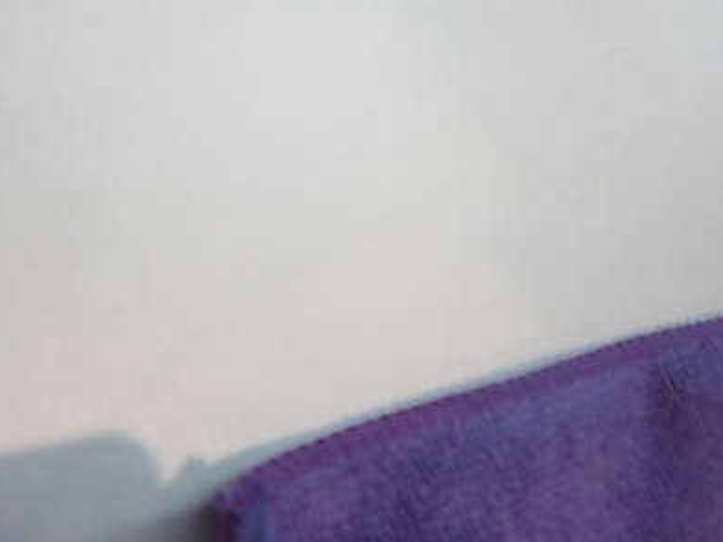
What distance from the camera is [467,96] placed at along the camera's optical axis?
159 mm

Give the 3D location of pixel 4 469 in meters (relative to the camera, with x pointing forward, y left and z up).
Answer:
(0.116, 0.049, -0.027)

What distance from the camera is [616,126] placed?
7.02 inches

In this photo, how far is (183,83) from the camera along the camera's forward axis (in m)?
0.132

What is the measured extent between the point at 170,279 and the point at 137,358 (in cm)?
1.3

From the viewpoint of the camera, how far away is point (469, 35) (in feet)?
0.526

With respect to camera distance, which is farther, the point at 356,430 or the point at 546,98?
the point at 546,98

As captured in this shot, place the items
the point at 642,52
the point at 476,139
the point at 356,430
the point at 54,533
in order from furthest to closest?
1. the point at 642,52
2. the point at 476,139
3. the point at 356,430
4. the point at 54,533

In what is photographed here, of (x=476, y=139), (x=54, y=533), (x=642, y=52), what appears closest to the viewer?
(x=54, y=533)

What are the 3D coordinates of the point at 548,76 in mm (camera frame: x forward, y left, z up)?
(170, -38, 39)

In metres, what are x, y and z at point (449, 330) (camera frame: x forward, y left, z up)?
(0.154, -0.016, -0.011)

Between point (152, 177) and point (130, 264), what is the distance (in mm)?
14

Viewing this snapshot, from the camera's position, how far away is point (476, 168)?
159 millimetres

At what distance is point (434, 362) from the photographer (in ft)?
0.498

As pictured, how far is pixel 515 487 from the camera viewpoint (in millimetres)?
145

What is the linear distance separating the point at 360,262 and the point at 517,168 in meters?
0.041

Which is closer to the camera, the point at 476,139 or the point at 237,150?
the point at 237,150

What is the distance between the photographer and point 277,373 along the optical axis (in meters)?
0.137

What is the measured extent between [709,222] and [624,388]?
50 millimetres

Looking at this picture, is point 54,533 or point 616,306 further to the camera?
point 616,306

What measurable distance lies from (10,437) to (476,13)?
111 mm

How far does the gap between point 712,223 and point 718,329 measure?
0.99 inches

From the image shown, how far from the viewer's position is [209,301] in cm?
13.2
